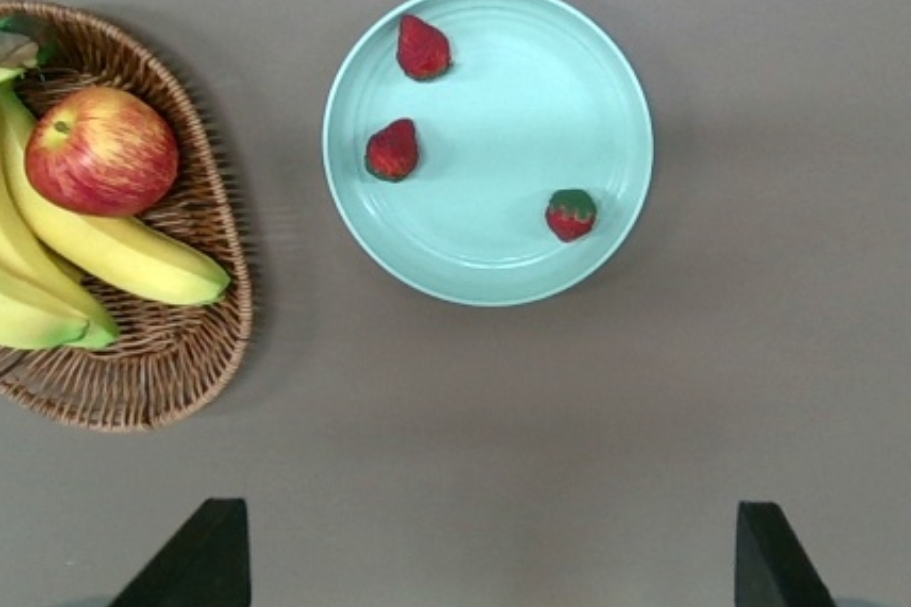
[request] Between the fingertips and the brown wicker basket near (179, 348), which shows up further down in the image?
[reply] the fingertips
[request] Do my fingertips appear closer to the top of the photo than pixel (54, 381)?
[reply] no
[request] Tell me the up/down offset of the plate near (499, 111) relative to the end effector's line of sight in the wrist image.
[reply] up by 90 millimeters
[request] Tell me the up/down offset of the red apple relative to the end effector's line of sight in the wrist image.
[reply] up by 68 millimeters
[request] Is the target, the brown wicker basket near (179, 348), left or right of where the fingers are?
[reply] left
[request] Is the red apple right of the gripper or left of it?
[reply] left
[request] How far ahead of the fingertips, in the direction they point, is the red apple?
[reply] 290 millimeters
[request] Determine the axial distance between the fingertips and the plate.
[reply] 352 millimeters
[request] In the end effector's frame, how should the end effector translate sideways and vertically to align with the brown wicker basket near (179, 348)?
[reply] left by 235 millimeters, then down by 65 millimeters
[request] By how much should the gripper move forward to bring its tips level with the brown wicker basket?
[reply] 377 millimeters
